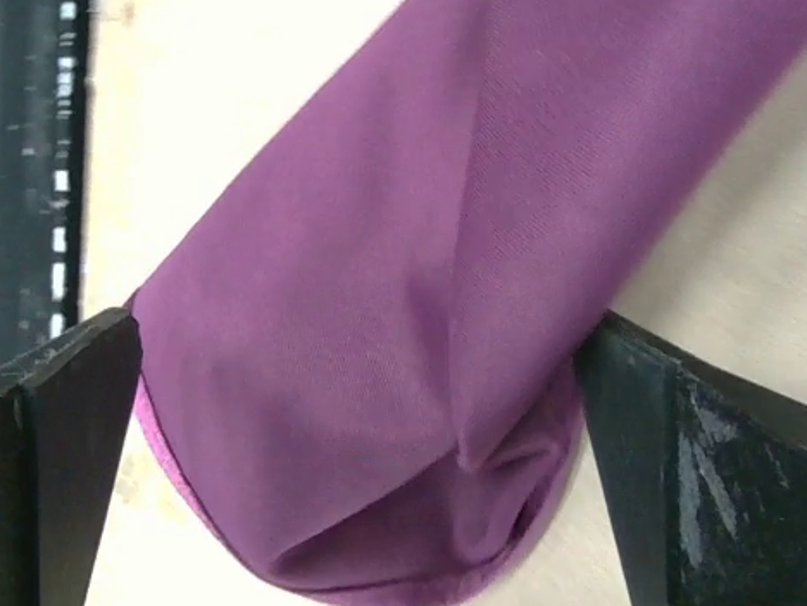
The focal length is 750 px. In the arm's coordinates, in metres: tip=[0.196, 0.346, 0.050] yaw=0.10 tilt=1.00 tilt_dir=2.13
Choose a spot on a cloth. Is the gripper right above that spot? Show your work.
Cloth: at (373, 303)
Going straight down, the gripper lands at: (375, 317)
Offset right in the image ≈ -0.001 m
Offset up in the image ≈ 0.003 m
Image right, in the arm's axes = (cos(yaw), sin(yaw)) = (cos(0.10), sin(0.10)) = (0.995, 0.100)
Image up, in the arm's axes = (-sin(yaw), cos(yaw)) = (-0.100, 0.995)
Move = offset right × image right + offset up × image up = -0.001 × (0.995, 0.100) + 0.003 × (-0.100, 0.995) = (-0.001, 0.003) m
New position = tip + move = (0.196, 0.346) + (-0.001, 0.003) = (0.195, 0.349) m
Length of the move = √((-0.001)² + 0.003²) = 0.003 m
Lined up (within 0.02 m)? 0.003 < 0.02, so yes
